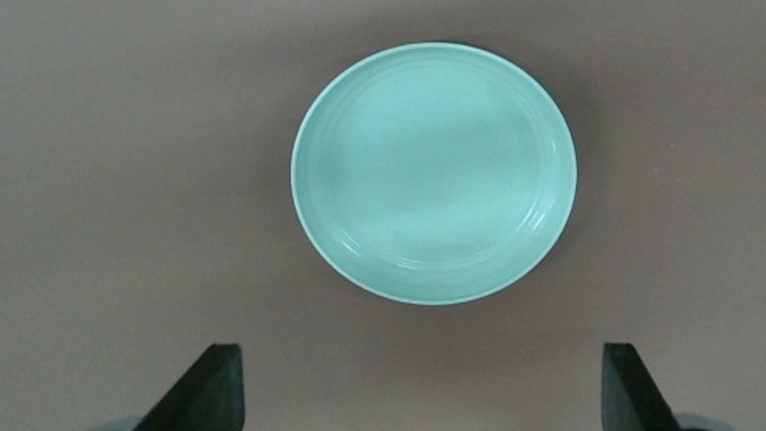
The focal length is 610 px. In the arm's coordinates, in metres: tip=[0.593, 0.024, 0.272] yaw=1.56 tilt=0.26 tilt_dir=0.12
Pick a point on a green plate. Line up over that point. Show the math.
Green plate: pixel (434, 162)
Spot straight below the gripper: (432, 82)
Error right in the picture ~ 0.000 m
Error up in the picture ~ -0.060 m
Picture right, in the arm's axes = (cos(yaw), sin(yaw)) = (cos(1.56), sin(1.56)) = (0.011, 1.000)
Picture up, in the arm's axes = (-sin(yaw), cos(yaw)) = (-1.000, 0.011)
Move = error right * picture right + error up * picture up = 0.000 * (0.011, 1.000) + (-0.060) * (-1.000, 0.011) = (0.060, -0.001) m
Target = tip + move = (0.593, 0.024) + (0.060, -0.001) = (0.653, 0.023) m
Length of the move = sqrt(0.060**2 + (-0.001)**2) = 0.060 m
Lined up to begin with (within 0.02 m)? 0.060 >= 0.02, so no
